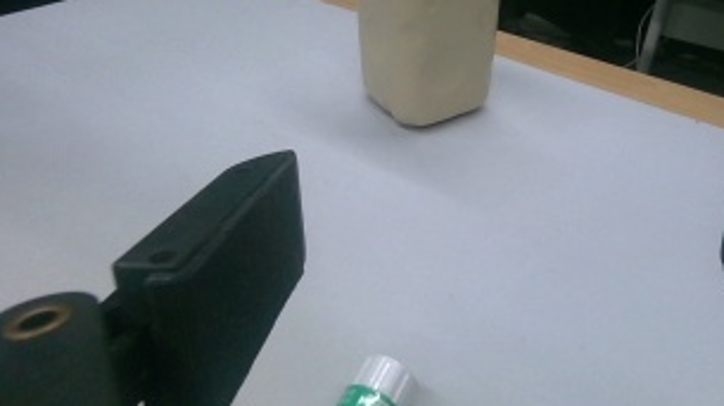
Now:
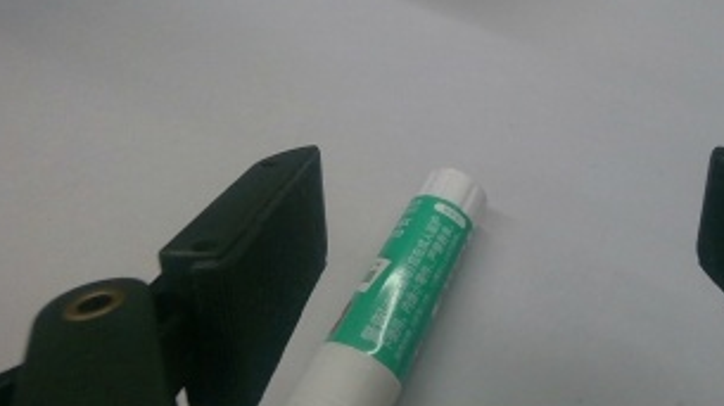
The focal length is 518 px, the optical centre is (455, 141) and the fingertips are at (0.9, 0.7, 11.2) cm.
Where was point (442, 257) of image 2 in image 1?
out of view
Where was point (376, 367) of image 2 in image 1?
out of view
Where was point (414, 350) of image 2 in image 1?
out of view
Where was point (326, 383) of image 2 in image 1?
out of view
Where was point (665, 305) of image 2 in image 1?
out of view
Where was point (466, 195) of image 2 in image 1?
[397, 384]
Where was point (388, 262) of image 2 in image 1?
out of view
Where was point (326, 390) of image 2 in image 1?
out of view
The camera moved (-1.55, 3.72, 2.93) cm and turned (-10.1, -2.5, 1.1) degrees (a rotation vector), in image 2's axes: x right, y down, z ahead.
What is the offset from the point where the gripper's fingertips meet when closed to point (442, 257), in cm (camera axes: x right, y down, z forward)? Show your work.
Match in image 1: out of view, so can't triangulate
Depth by eye ≈ 16.0 cm
Right of the camera = (x - centre x) × depth / focal length = (442 - 455) × 16.0 / 518 = -0.4 cm
Down from the camera = (y - centre y) × depth / focal length = (257 - 141) × 16.0 / 518 = 3.6 cm
Offset = (right, down, depth) - fingertips = (-0.4, 3.6, 16.0) - (0.9, 0.7, 11.2) = (-1.3, 2.9, 4.8) cm
Would the fingertips close on that exact spot? no
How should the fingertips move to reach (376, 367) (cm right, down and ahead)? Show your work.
Match in image 1: out of view, so can't triangulate
Depth by eye ≈ 13.4 cm
Right of the camera = (x - centre x) × depth / focal length = (376 - 455) × 13.4 / 518 = -2.0 cm
Down from the camera = (y - centre y) × depth / focal length = (367 - 141) × 13.4 / 518 = 5.8 cm
Offset = (right, down, depth) - fingertips = (-2.0, 5.8, 13.4) - (0.9, 0.7, 11.2) = (-2.9, 5.1, 2.2) cm
Would the fingertips close on that exact spot? no
